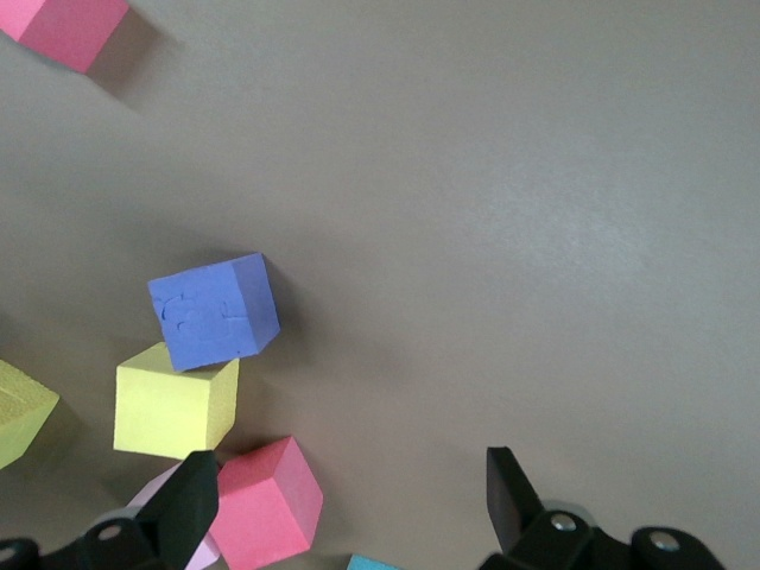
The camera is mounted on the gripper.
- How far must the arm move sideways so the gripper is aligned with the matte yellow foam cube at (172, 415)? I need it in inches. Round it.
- 5 inches to the left
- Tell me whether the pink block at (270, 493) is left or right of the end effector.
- Left
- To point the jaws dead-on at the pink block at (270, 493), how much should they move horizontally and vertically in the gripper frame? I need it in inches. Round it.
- 3 inches to the left, 4 inches down
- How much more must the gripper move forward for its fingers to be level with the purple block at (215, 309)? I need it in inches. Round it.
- Approx. 5 inches
